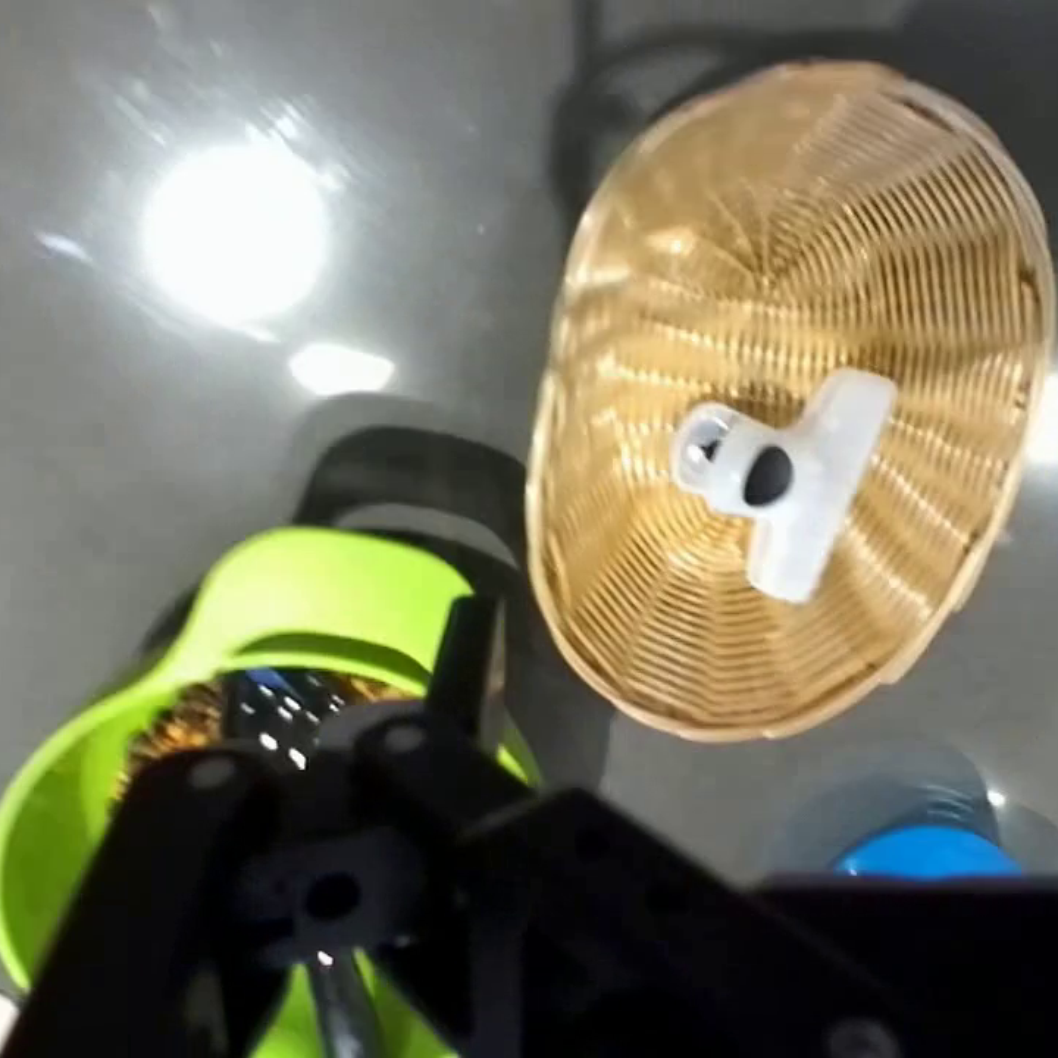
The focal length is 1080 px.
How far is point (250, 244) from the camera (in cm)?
35.4
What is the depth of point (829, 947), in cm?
7.9
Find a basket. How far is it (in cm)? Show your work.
Position in the image: (810, 240)
Endpoints: (714, 740), (862, 64)
Size in pixels = sqrt((862 - 714)**2 + (740 - 64)**2) = 692 px
Physical size ~ 22.4 cm
Distance from the camera = focal length * physical size / size in pixels = 1080 * 22.4 / 692 = 35.0 cm
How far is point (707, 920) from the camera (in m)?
0.082
